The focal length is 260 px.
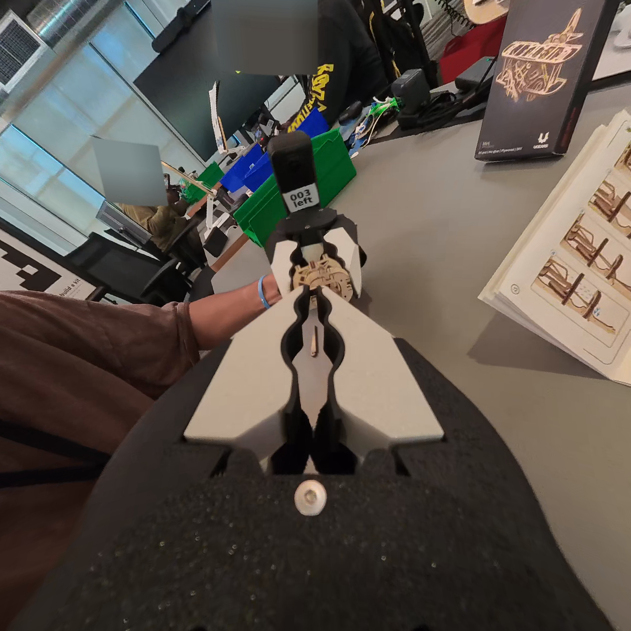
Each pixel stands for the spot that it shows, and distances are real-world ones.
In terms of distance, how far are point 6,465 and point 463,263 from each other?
502 millimetres

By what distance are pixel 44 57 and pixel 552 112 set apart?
5.026 meters

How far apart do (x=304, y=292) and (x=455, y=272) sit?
0.735ft

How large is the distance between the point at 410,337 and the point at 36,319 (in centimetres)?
46.2

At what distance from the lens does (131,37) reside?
3.612 m

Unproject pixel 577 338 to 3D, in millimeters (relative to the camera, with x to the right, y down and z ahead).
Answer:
(162, 14, 164)

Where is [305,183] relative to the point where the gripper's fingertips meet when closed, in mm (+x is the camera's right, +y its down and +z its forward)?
(-11, -132, 143)

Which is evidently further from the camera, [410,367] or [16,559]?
[16,559]

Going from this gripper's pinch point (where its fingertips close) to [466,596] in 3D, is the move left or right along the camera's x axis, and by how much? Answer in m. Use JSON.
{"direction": "right", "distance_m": 0.023}

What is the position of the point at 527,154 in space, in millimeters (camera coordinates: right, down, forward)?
(239, -181, 298)

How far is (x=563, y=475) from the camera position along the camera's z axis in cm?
15.1

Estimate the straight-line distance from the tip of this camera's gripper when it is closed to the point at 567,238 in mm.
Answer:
168

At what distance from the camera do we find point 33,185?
3894 millimetres

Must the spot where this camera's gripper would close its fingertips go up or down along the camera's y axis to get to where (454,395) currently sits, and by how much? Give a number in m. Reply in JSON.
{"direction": "down", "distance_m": 0.038}

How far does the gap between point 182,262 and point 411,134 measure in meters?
1.816

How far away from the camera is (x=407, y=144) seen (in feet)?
1.813

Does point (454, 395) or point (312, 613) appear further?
point (454, 395)

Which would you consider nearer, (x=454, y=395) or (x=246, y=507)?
(x=246, y=507)

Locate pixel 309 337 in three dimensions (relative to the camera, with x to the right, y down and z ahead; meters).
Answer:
(-0.008, 0.030, 0.371)

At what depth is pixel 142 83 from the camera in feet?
9.432

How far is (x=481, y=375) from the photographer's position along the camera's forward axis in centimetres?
20.8

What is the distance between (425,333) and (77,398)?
411 mm

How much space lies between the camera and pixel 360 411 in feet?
0.229

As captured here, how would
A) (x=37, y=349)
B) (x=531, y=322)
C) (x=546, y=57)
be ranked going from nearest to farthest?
(x=531, y=322), (x=546, y=57), (x=37, y=349)

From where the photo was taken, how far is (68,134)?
3.813 meters

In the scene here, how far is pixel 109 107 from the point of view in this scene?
384.6cm

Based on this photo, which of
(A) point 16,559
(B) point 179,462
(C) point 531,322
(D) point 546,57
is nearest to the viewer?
(B) point 179,462
